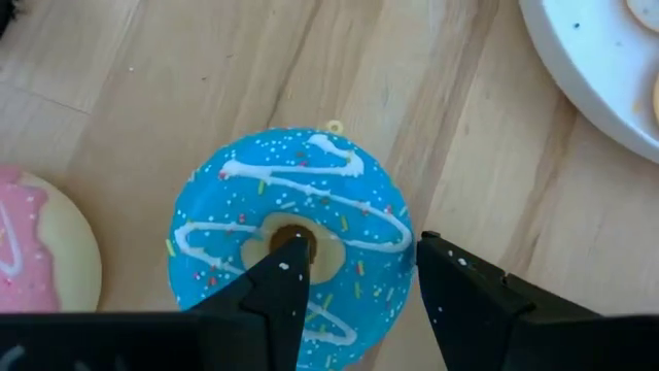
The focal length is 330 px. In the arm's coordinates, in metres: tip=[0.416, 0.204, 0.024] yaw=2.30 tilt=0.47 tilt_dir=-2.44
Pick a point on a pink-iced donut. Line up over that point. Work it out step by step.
Pink-iced donut: pixel (32, 247)
Going straight down, the gripper lands at: (363, 243)
Offset right in the image ~ -0.099 m
Offset up in the image ~ 0.000 m
Image right, in the arm's axes = (cos(yaw), sin(yaw)) = (cos(2.30), sin(2.30)) = (-0.666, 0.746)
Image up, in the arm's axes = (-sin(yaw), cos(yaw)) = (-0.746, -0.666)
Move = offset right * image right + offset up * image up = -0.099 * (-0.666, 0.746) + 0.000 * (-0.746, -0.666) = (0.066, -0.074) m
Target = tip + move = (0.416, 0.204) + (0.066, -0.074) = (0.482, 0.130) m
Length of the move = sqrt(0.066**2 + (-0.074)**2) = 0.099 m
Already lined up (within 0.02 m)? 0.099 >= 0.02, so no
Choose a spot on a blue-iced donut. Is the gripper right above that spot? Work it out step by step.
Blue-iced donut: pixel (293, 206)
Going straight down, the gripper lands at: (363, 243)
Offset right in the image ~ -0.022 m
Offset up in the image ~ 0.012 m
Image right, in the arm's axes = (cos(yaw), sin(yaw)) = (cos(2.30), sin(2.30)) = (-0.666, 0.746)
Image up, in the arm's axes = (-sin(yaw), cos(yaw)) = (-0.746, -0.666)
Move = offset right * image right + offset up * image up = -0.022 * (-0.666, 0.746) + 0.012 * (-0.746, -0.666) = (0.006, -0.024) m
Target = tip + move = (0.416, 0.204) + (0.006, -0.024) = (0.422, 0.180) m
Length of the move = sqrt(0.006**2 + (-0.024)**2) = 0.025 m
Lined up (within 0.02 m)? 0.025 >= 0.02, so no
